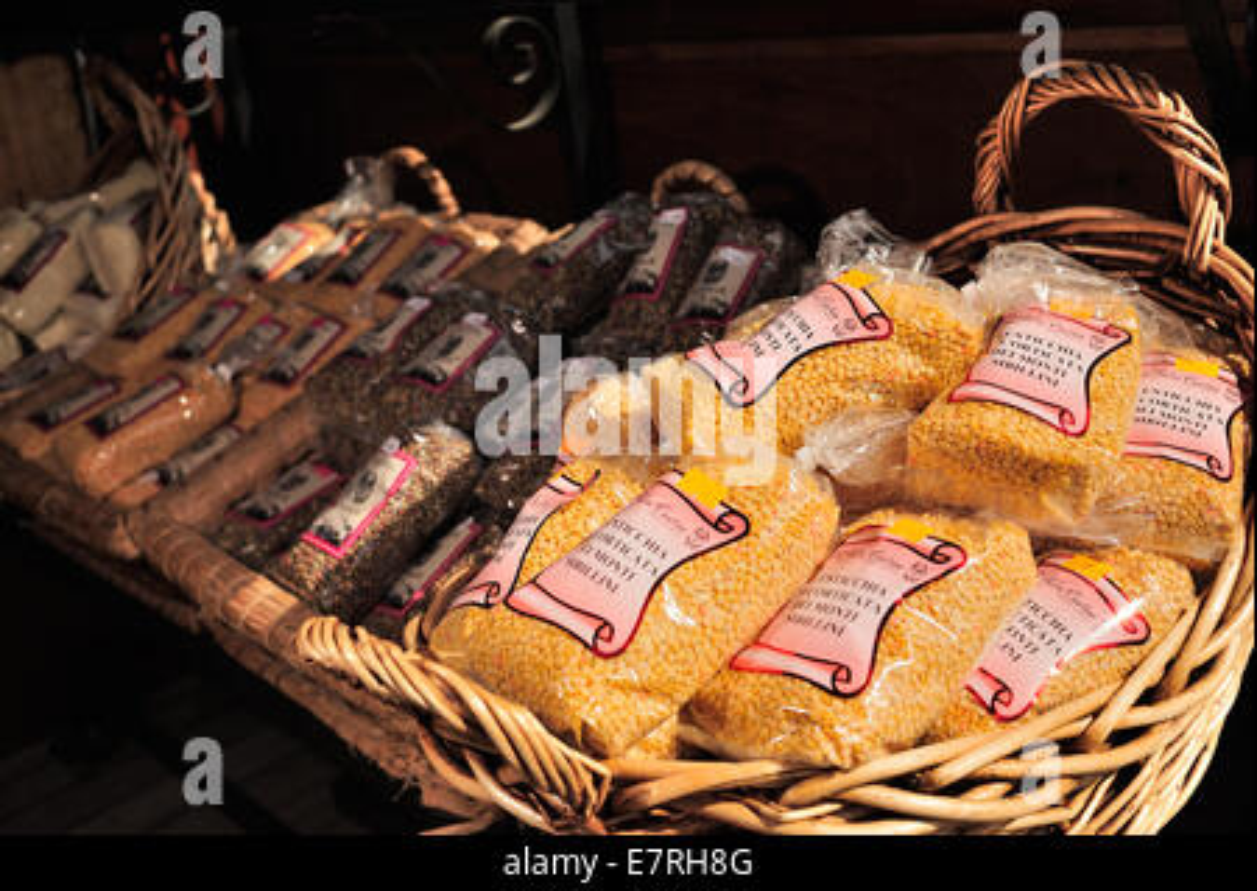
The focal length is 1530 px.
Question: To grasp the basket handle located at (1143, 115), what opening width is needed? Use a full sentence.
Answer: In reality, the basket handle located at (1143, 115) is 0.108 meters wide.

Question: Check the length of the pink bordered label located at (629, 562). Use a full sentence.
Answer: The longest side of the pink bordered label located at (629, 562) is approximately 0.090 meters.

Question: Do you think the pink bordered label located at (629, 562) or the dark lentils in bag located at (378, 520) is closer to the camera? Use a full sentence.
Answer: In the comparison between the pink bordered label located at (629, 562) and the dark lentils in bag located at (378, 520), the closer to the camera is the pink bordered label.

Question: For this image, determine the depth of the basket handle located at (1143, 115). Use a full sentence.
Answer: In camera coordinates, the basket handle located at (1143, 115) has a depth of 0.682 meters.

